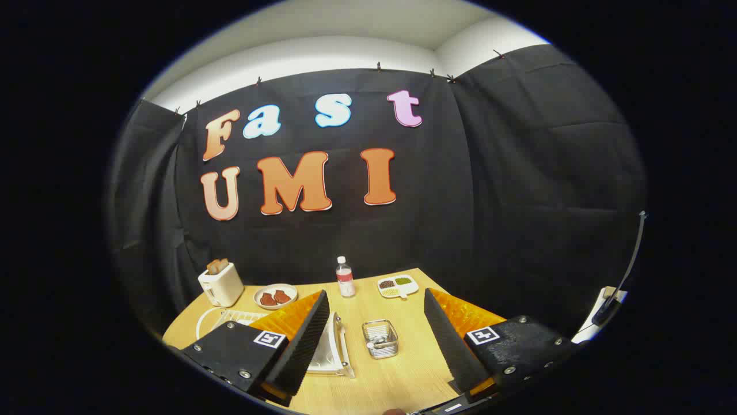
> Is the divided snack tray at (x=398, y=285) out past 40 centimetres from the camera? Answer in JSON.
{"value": true}
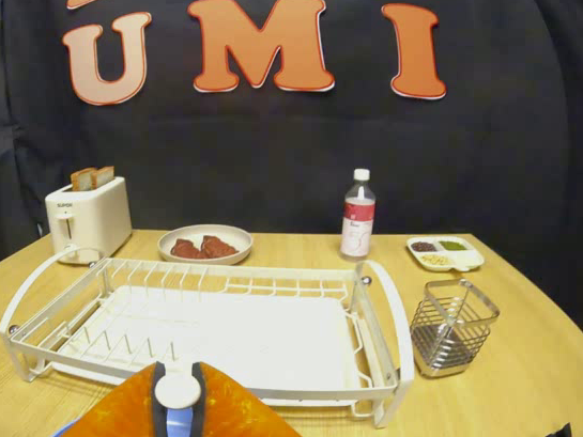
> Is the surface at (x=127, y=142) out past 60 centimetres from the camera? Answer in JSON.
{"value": true}
